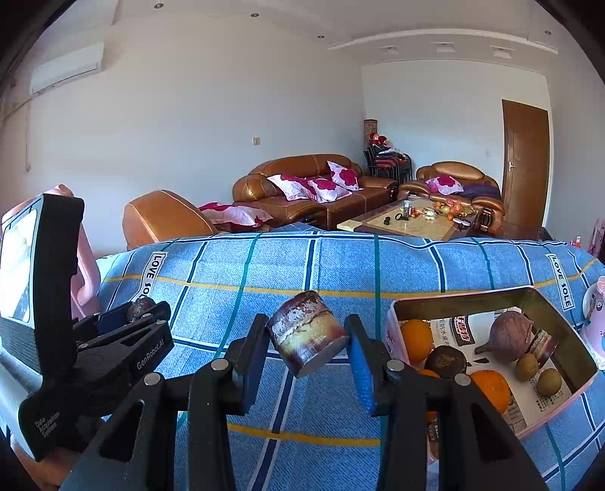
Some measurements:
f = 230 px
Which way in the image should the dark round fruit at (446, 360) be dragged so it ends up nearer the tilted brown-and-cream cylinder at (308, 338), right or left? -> left
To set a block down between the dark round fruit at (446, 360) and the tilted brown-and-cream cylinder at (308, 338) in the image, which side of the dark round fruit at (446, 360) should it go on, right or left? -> left
